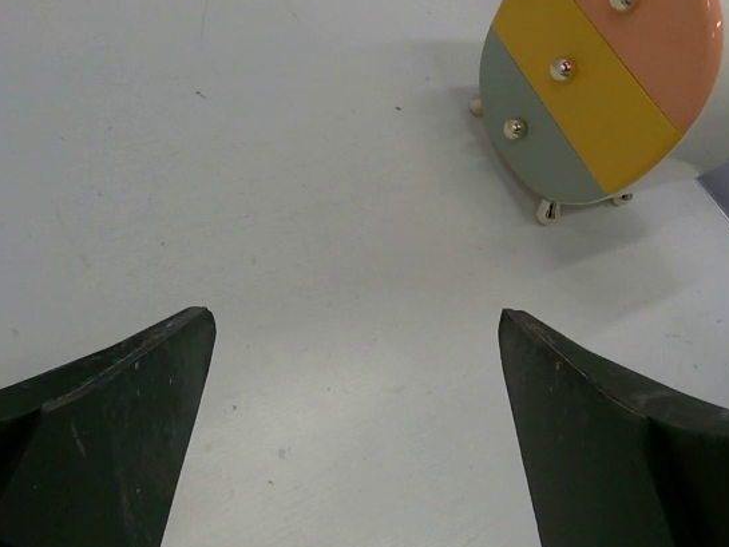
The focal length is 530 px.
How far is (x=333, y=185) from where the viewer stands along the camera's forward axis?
1.592ft

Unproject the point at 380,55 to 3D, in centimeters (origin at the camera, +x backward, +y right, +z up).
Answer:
(-59.7, 1.9, 25.1)

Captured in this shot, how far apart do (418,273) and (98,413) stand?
15.34 inches

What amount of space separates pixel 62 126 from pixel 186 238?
14.0cm

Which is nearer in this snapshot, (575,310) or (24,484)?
(24,484)

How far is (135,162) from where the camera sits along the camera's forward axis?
428 mm

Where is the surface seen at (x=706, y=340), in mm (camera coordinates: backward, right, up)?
(-552, 366, -71)

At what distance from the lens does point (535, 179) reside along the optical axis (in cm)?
51.9

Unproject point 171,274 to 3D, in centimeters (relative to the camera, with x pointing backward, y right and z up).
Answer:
(-39.4, -14.4, -0.1)

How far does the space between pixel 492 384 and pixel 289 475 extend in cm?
18.5

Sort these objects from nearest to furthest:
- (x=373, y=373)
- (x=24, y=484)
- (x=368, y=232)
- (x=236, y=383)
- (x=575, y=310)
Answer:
(x=24, y=484) → (x=236, y=383) → (x=373, y=373) → (x=368, y=232) → (x=575, y=310)

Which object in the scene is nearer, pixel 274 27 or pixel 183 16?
pixel 183 16

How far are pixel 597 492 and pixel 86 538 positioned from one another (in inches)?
3.33

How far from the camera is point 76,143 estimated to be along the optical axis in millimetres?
419

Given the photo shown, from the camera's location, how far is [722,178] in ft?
2.337

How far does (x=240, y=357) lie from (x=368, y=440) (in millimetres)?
111

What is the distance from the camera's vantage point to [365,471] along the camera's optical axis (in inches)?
14.69

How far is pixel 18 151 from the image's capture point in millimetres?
399

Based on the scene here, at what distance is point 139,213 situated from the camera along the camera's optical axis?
16.08 inches

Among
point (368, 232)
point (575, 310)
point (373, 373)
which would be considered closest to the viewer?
point (373, 373)

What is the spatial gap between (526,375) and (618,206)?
0.563m

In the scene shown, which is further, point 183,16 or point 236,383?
point 183,16

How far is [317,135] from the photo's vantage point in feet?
1.664
